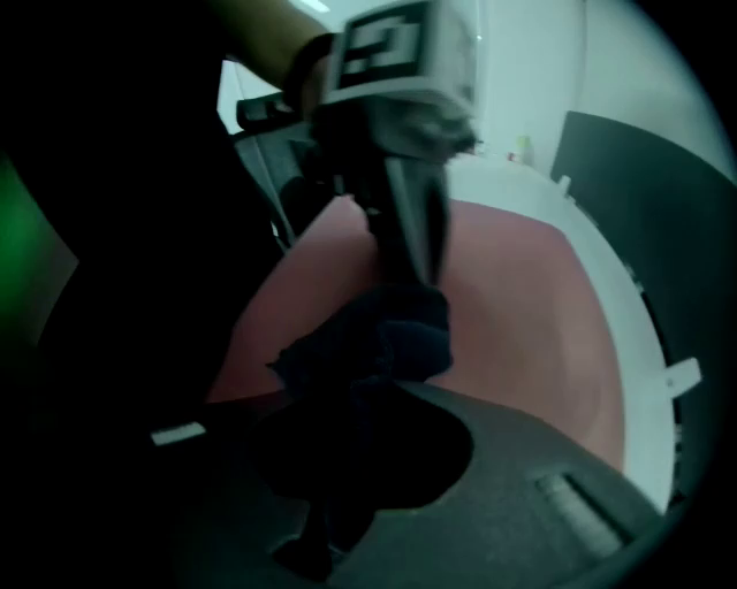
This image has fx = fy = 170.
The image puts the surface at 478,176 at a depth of 32.3 cm.
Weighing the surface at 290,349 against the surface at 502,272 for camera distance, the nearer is the surface at 290,349.
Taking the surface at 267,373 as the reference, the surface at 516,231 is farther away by 7.3 cm.
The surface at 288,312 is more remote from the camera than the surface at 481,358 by 3.4 cm.
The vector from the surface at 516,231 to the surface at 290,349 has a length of 30.8 cm.
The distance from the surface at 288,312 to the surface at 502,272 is 21.7 cm.
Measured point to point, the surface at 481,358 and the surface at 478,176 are 42.0 cm apart.
